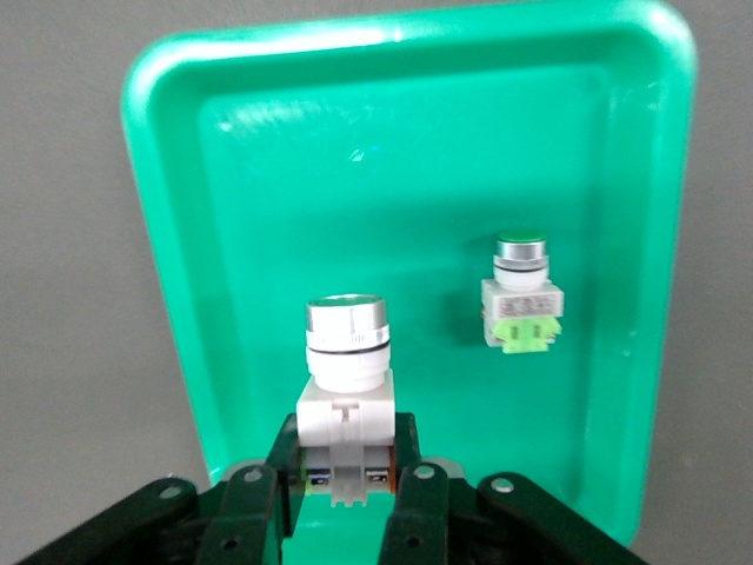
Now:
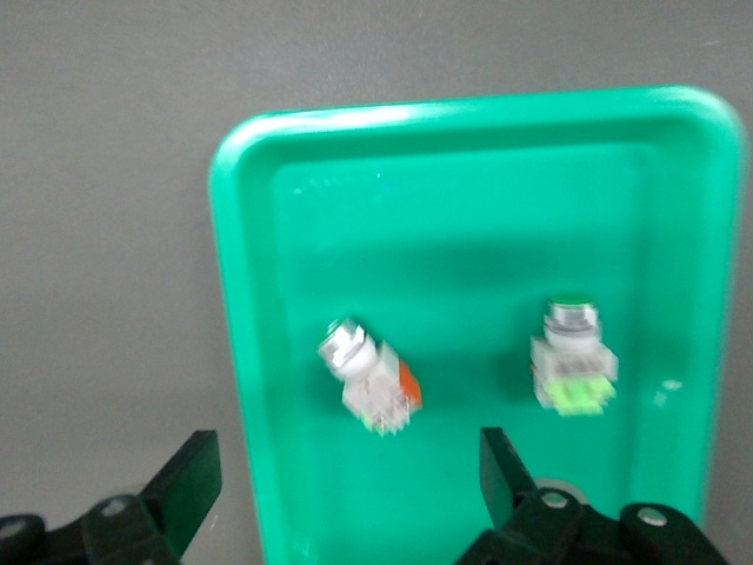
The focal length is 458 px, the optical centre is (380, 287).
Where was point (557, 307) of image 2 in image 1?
[505, 244]
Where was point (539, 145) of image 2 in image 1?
[482, 69]
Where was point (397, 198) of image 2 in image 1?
[333, 132]
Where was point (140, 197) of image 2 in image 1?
[53, 138]
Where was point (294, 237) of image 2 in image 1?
[227, 178]
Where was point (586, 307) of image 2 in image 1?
[534, 242]
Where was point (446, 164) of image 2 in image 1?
[384, 93]
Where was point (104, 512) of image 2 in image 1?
on the gripper
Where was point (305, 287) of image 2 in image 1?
[242, 233]
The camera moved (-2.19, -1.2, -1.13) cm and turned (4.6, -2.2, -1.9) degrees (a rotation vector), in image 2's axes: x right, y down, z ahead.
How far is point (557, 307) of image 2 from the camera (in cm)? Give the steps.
In image 1: (505, 244)
Lens distortion: small
Without the rotation = (505, 244) rotated by (-4.6, 2.2, 1.9) degrees = (524, 285)
Shift in x = 524 - 557 = -33 px
Pixels from centre = 524 - 380 = 144 px
Depth = (focal length × move right - pixels from centre × move ahead) / shift = (458 × (-2.19) - 144 × (-1.13)) / (-33) = (-1003.02 - (-162.72)) / (-33) = -840.3 / (-33) = 25.5 cm
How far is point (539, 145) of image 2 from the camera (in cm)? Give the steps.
In image 1: (482, 69)
Lens distortion: small
Without the rotation = (482, 69) rotated by (-4.6, 2.2, 1.9) degrees = (503, 114)
Shift in x = 503 - 539 = -36 px
Pixels from centre = 503 - 380 = 123 px
Depth = (focal length × move right - pixels from centre × move ahead) / shift = (458 × (-2.19) - 123 × (-1.13)) / (-36) = (-1003.02 - (-138.99)) / (-36) = -864.03 / (-36) = 24.0 cm
